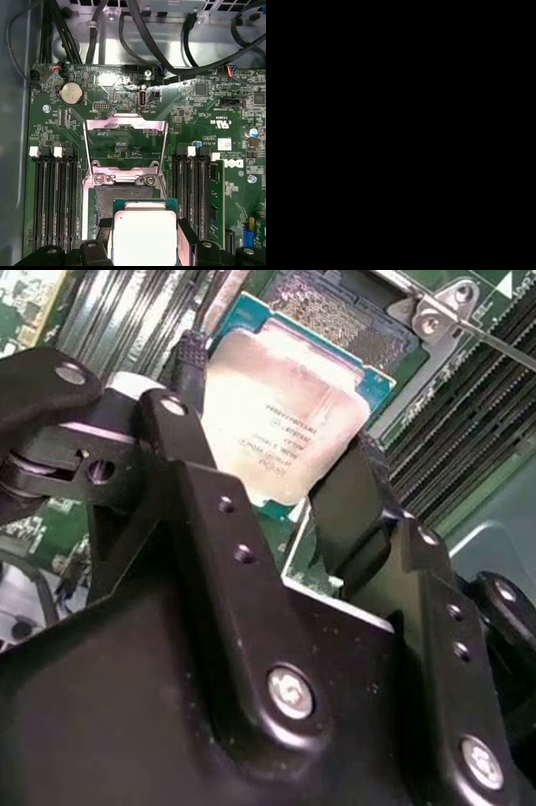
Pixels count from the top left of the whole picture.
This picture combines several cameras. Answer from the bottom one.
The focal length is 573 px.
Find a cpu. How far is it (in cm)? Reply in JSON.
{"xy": [286, 425], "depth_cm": 14.5}
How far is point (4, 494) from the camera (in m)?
0.098
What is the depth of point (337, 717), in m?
0.070
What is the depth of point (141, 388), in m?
0.122
